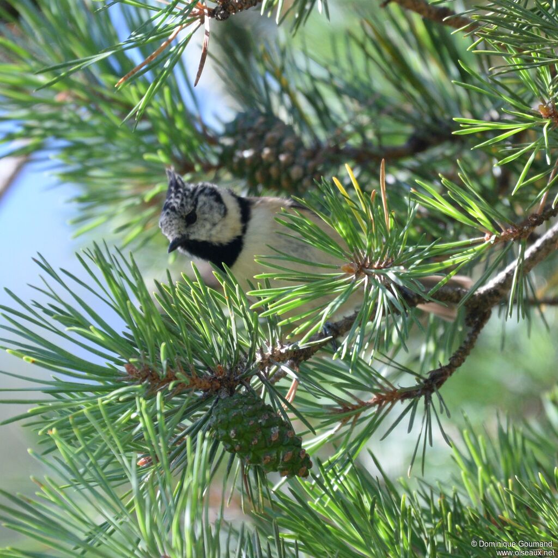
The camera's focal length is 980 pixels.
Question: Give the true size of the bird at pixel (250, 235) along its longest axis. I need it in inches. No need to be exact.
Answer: around 5 inches

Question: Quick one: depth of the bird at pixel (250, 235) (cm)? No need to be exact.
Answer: About 38 centimetres from the camera.

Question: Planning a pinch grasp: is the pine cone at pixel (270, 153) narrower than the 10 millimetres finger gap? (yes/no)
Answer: No.

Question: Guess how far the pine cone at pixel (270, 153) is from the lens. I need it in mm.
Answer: It's 339 millimetres away.

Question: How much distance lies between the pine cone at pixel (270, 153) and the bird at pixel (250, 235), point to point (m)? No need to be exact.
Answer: About 0.05 metres, straight-line.

